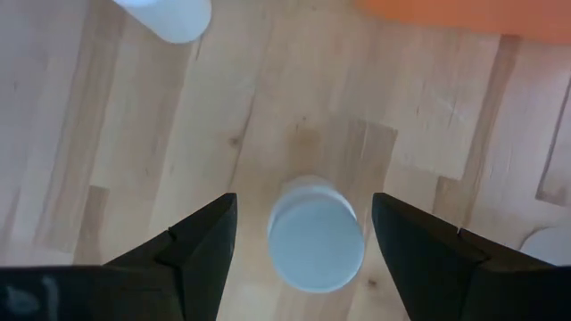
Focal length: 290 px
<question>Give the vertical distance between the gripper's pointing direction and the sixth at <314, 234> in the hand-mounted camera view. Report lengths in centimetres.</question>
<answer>0.4 centimeters down.</answer>
